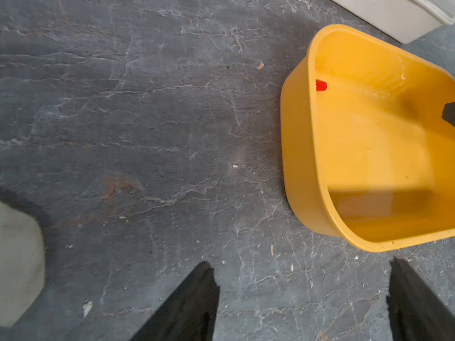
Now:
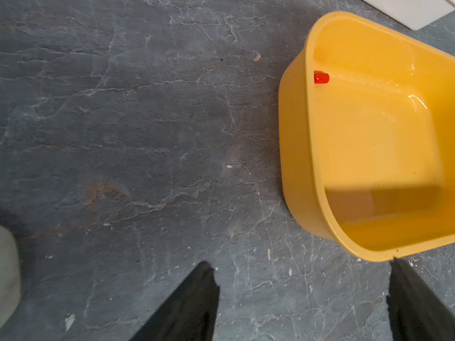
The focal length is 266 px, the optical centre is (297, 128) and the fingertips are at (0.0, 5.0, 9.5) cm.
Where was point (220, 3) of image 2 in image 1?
[226, 16]
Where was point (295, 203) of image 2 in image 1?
[296, 202]
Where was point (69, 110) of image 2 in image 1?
[89, 110]
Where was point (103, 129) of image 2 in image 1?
[120, 128]
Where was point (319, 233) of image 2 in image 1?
[320, 229]
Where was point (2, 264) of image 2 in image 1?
[29, 250]
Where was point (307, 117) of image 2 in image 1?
[310, 118]
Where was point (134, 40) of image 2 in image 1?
[148, 47]
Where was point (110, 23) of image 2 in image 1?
[127, 32]
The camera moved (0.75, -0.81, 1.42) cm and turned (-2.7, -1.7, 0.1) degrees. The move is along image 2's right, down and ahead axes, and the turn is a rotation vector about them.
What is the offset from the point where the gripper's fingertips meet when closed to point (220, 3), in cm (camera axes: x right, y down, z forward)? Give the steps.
Same point in image 1: (226, 16)
Lens distortion: small
Corrected for the turn = (226, 16) rotated by (2.7, 1.7, -0.1) degrees = (233, 2)
Disparity in x = 233 − 220 = 13 px
Pixels from centre = 233 − 297 = -64 px
Depth = (focal length × move right − pixels from centre × move ahead) ÷ disparity = (266 × 0.75 − (-64) × 1.42) ÷ 13 = (199.5 − (-90.88)) ÷ 13 = 290.38 ÷ 13 = 22.3 cm
Right of the camera ≈ -6.5 cm
Down from the camera ≈ -9.9 cm
From the fingertips = (right, down, depth) − fingertips = (-6.5, -9.9, 22.3) − (0.0, 5.0, 9.5) = (-6.5, -14.9, 12.8) cm
Between the fingers? no
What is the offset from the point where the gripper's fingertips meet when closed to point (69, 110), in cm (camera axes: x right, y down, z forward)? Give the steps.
Same point in image 1: (89, 110)
Lens distortion: small
Corrected for the turn = (89, 110) rotated by (2.7, 1.7, -0.1) degrees = (101, 98)
Disparity in x = 101 − 69 = 32 px
Pixels from centre = 101 − 297 = -196 px
Depth = (focal length × move right − pixels from centre × move ahead) ÷ disparity = (266 × 0.75 − (-196) × 1.42) ÷ 32 = (199.5 − (-278.32)) ÷ 32 = 477.82 ÷ 32 = 14.9 cm
Right of the camera = (x − centre x) × depth ÷ focal length = (69 − 297) × 14.9 ÷ 266 = -12.8 cm
Down from the camera = (y − centre y) × depth ÷ focal length = (110 − 128) × 14.9 ÷ 266 = -1.0 cm
From the fingertips = (right, down, depth) − fingertips = (-12.8, -1.0, 14.9) − (0.0, 5.0, 9.5) = (-12.8, -6.0, 5.4) cm
Between the fingers? no
